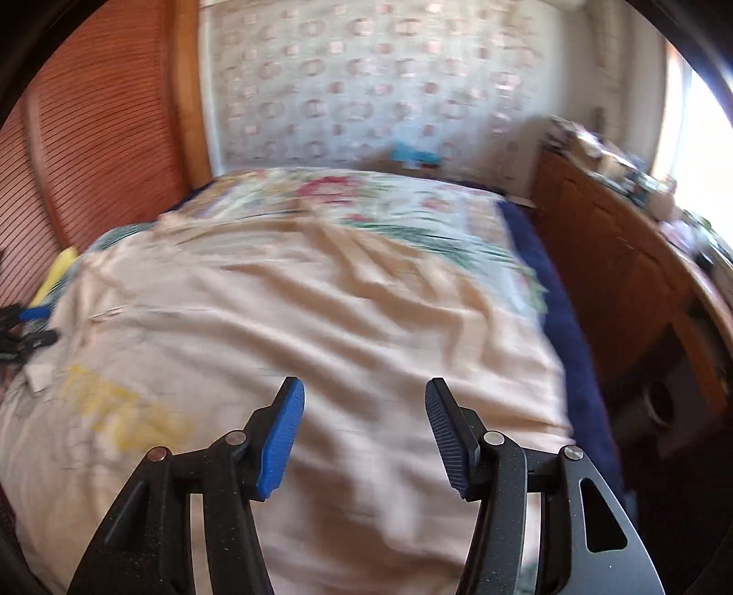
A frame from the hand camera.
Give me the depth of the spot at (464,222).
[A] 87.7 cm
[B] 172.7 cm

A

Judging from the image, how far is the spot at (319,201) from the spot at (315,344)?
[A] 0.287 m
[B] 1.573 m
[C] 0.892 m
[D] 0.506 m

C

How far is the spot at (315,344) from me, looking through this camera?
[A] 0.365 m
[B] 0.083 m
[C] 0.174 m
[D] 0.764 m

C

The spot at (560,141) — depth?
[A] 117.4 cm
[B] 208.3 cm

A

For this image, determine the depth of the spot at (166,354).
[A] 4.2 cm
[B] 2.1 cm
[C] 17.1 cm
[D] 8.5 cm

C

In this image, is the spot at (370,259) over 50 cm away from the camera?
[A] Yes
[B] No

B

